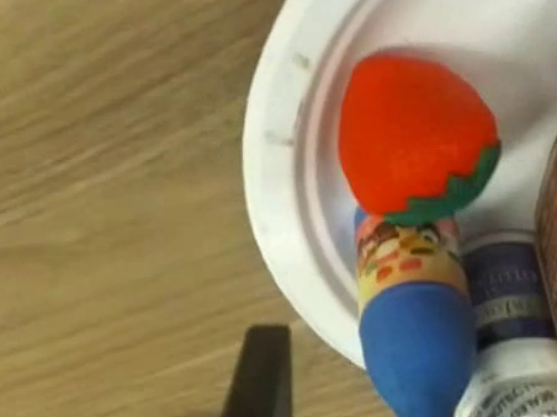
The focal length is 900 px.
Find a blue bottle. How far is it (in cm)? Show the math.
Position in the image: (418, 322)
Opposite edges: (365, 363), (473, 358)
Apparent size = √((473 − 365)² + (363 − 358)²) = 108 px
Real size ≈ 2.9 cm
Depth = focal length × real size / apparent size = 900 × 2.9 / 108 = 24.2 cm
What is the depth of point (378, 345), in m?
0.242
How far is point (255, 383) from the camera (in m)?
0.133
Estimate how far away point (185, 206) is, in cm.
30.0
